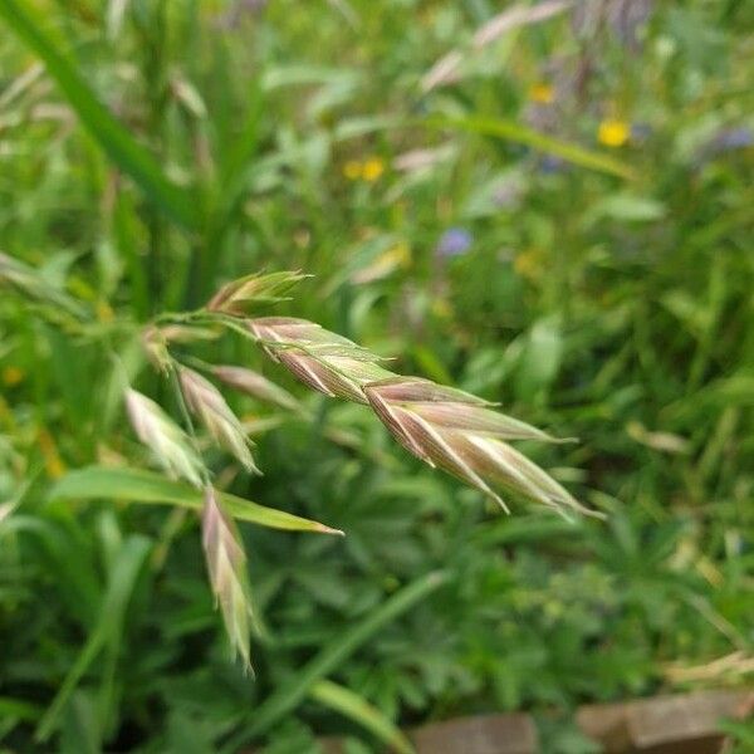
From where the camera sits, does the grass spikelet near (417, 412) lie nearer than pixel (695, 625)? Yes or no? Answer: yes
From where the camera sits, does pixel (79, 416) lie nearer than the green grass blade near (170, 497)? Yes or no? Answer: no
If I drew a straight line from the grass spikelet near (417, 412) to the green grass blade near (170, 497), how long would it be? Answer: 7.2 cm
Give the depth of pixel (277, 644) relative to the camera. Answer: 28.2 cm
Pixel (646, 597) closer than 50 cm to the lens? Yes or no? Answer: yes
